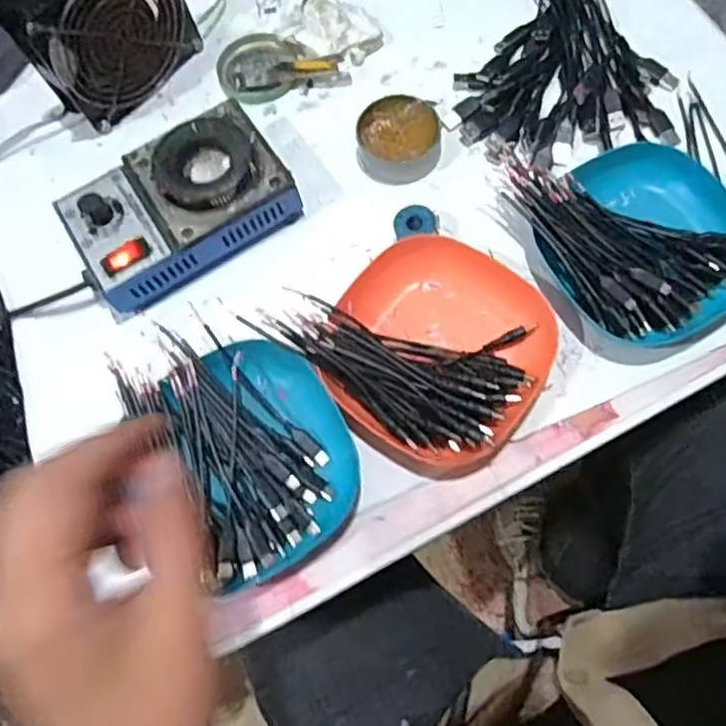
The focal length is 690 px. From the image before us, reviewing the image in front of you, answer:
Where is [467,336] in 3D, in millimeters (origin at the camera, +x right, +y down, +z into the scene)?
(72, -18, 469)

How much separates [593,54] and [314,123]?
0.233 meters

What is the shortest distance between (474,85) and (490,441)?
288 mm

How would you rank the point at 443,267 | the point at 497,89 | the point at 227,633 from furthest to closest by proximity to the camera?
the point at 497,89 → the point at 443,267 → the point at 227,633

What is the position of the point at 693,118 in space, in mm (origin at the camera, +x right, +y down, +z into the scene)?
(257, -189, 499)

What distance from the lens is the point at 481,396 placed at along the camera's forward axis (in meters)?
0.429

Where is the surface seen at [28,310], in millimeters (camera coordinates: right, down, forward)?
(-240, -40, 520)

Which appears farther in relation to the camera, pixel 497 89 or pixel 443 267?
pixel 497 89

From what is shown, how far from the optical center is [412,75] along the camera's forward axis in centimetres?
54.6

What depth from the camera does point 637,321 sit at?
44.4 cm

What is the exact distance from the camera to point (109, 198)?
1.611 feet

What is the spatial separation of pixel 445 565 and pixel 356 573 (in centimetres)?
49.4

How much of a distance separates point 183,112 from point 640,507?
0.497 metres

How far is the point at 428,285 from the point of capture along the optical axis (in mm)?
473

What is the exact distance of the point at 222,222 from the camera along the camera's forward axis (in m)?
0.479

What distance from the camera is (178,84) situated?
56.6cm

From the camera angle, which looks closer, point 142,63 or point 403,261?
point 403,261

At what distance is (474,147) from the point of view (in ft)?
1.689

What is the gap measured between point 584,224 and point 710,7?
74.6cm

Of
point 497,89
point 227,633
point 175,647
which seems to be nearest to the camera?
point 175,647

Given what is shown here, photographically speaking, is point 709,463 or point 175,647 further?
point 709,463

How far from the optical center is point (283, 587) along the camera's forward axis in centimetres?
43.5

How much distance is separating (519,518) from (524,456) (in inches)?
16.59
